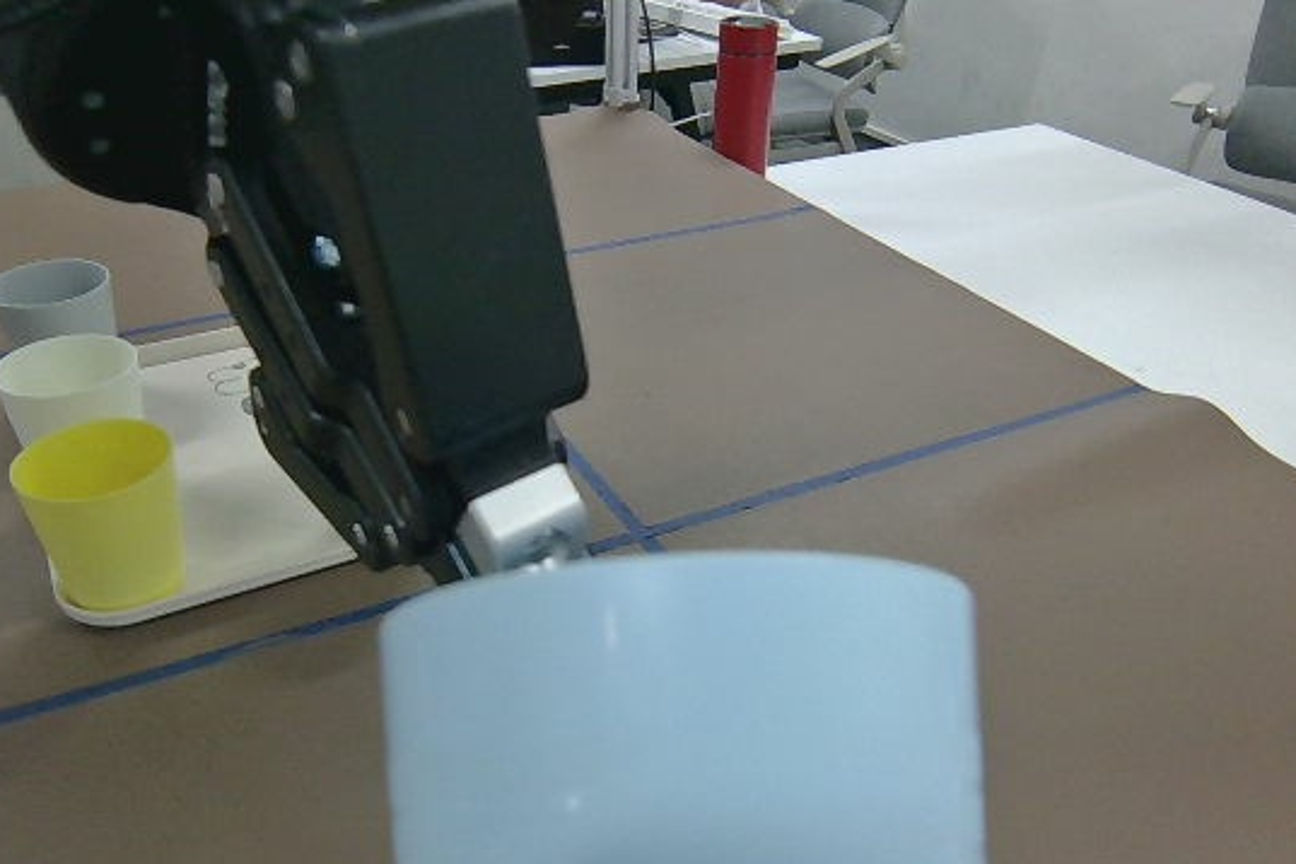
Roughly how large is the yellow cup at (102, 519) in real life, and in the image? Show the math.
Actual size ≈ 9.9 cm
Opposite edges: (83, 423), (120, 610)
Apparent size = sqrt((120 - 83)^2 + (610 - 423)^2) = 191 px
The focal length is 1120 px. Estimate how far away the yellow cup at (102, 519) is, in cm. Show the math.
Distance = focal length * actual size / apparent size = 1120 * 9.9 / 191 = 58.1 cm
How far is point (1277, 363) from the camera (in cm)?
102.9
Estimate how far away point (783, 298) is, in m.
0.912
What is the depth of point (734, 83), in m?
1.227
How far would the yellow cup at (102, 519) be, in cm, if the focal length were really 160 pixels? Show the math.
Distance = focal length * actual size / apparent size = 160 * 9.9 / 191 = 8.3 cm
